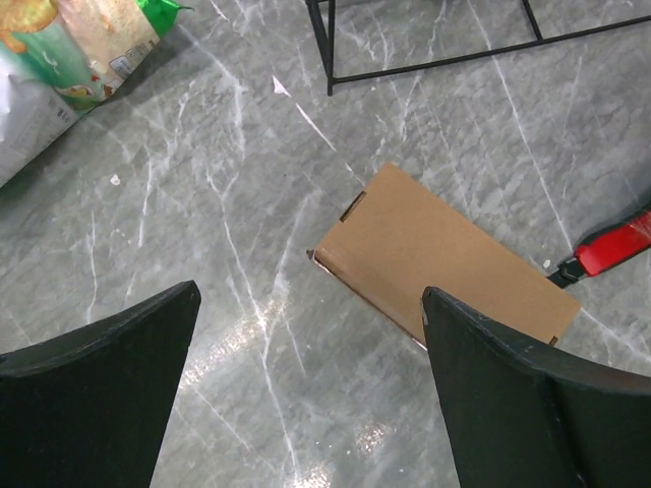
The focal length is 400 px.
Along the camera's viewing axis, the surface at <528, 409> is 7 centimetres out.
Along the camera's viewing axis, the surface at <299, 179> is 37 centimetres out.
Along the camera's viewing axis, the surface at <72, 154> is 37 centimetres out.
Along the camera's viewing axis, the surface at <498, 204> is 36 centimetres out.
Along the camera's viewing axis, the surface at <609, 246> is 33 centimetres out.
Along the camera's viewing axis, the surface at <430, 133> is 37 centimetres out.
